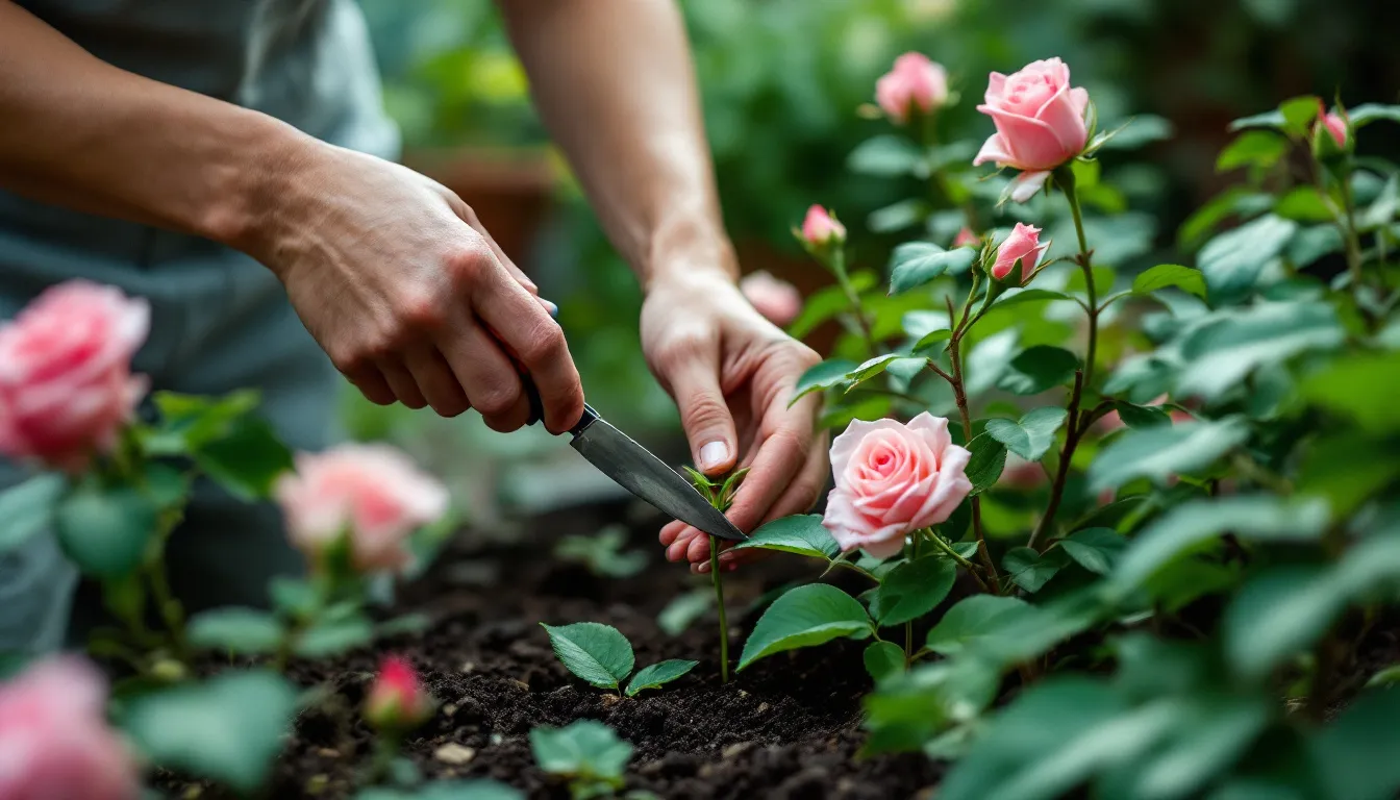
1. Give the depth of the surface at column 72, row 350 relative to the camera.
~474mm
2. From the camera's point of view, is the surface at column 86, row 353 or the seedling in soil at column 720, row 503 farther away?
The seedling in soil at column 720, row 503
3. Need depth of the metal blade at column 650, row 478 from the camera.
~675mm
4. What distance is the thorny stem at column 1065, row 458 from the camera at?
~647mm
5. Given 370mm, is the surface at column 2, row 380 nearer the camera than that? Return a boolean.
False
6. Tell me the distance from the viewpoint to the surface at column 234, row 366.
~967mm
